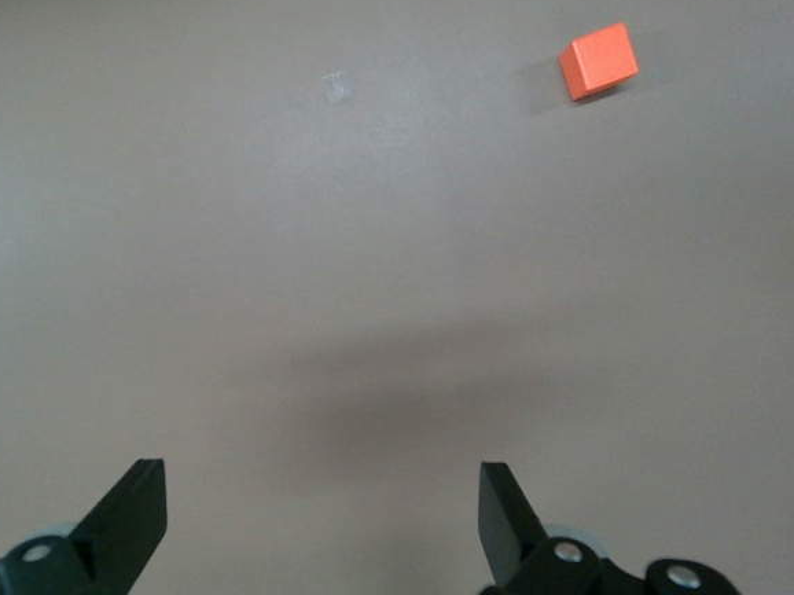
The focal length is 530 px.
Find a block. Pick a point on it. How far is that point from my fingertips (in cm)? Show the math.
Where the fingertips would meet: pixel (325, 472), depth ≈ 16.4 cm
Block: pixel (596, 62), depth ≈ 49.8 cm
Forward = object depth − fingertip depth = 49.8 − 16.4 = 33.4 cm
Right of the fingertips ≈ 23.5 cm
Down from the fingertips ≈ -25.9 cm
Total distance = √(forward² + right² + down²) = √(33.4² + 23.5² + (-25.9)²) = 48.4 cm
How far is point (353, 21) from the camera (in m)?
0.551
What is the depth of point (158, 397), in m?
0.621
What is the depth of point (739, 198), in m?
0.539
